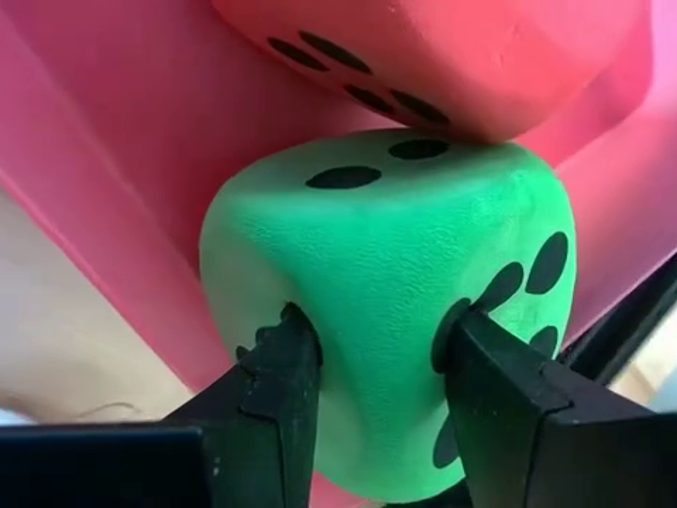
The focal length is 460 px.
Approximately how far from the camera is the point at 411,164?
0.101 metres

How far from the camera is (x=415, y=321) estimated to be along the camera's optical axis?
84 mm

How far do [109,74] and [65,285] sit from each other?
0.066m

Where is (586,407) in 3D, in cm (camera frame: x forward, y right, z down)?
(6.0, 3.3, 2.0)

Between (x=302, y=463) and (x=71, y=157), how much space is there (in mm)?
105

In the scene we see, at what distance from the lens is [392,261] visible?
8.2 cm

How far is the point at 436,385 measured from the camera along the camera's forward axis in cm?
9.2

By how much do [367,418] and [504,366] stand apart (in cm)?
3.1

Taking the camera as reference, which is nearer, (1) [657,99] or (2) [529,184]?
(2) [529,184]

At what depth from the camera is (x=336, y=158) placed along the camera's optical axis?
0.110m

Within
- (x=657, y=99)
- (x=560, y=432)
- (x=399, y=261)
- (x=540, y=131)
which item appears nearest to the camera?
(x=560, y=432)

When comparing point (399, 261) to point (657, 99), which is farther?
point (657, 99)

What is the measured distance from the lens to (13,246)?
0.442 feet

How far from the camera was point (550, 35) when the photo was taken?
0.079 metres

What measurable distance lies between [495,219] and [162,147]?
0.328 ft

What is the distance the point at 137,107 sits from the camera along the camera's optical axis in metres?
0.132

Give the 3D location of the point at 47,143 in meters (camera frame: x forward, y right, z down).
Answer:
(0.124, -0.079, -0.030)

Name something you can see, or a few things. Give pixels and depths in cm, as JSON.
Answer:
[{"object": "green dotted foam die", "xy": [387, 256], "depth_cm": 8.2}, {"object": "red die", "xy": [444, 58], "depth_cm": 7.6}]
